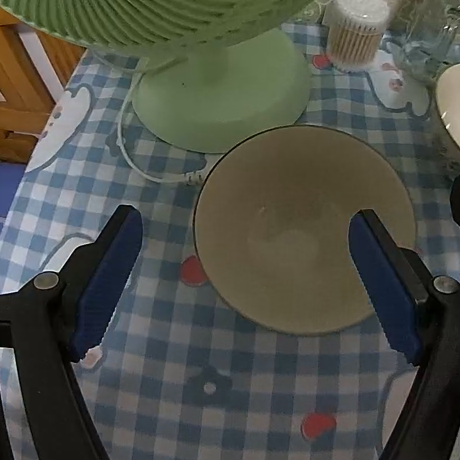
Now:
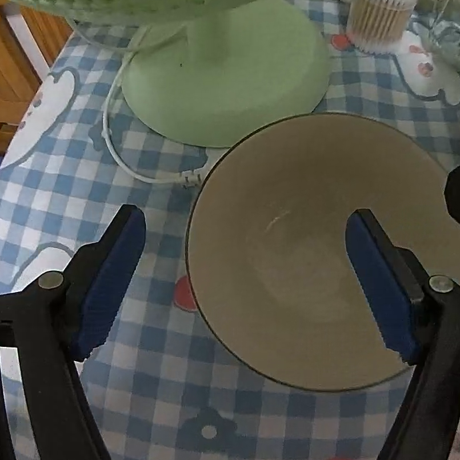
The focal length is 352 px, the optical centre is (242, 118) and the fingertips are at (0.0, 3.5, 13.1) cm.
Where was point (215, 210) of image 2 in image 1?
[213, 204]
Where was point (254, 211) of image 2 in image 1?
[246, 204]
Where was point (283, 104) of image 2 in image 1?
[269, 116]
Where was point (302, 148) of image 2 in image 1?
[283, 153]
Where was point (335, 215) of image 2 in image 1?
[313, 207]
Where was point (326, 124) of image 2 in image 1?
[305, 135]
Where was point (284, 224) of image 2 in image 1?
[271, 214]
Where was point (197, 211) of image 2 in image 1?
[200, 205]
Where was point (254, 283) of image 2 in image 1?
[246, 258]
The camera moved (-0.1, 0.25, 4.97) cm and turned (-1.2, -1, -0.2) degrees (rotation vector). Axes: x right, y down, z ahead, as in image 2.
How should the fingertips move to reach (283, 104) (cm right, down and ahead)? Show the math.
In image 1: (269, 116)
Lens distortion: small
Corrected for the turn = (269, 116) rotated by (1.2, 1, 0.2) degrees = (275, 109)
Shift in x = 275 - 283 = -8 px, too small to triangulate
Estimated depth ≈ 24.3 cm
Right of the camera = (x - centre x) · depth / focal length = (283 - 242) · 24.3 / 352 = 2.8 cm
Down from the camera = (y - centre y) · depth / focal length = (104 - 118) · 24.3 / 352 = -1.0 cm
Offset = (right, down, depth) - fingertips = (2.8, -1.0, 24.3) - (0.0, 3.5, 13.1) = (2.8, -4.5, 11.2) cm
Is that point where the fingertips would close? no
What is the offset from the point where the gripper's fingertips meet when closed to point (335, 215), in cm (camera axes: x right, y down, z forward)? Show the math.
In image 1: (313, 207)
Lens distortion: too large to triangulate
Estimated depth ≈ 17.4 cm
Right of the camera ≈ 4.8 cm
Down from the camera ≈ 5.0 cm
Offset = (right, down, depth) - fingertips = (4.8, 5.0, 17.4) - (0.0, 3.5, 13.1) = (4.8, 1.5, 4.3) cm
Is that point where the fingertips would close? no
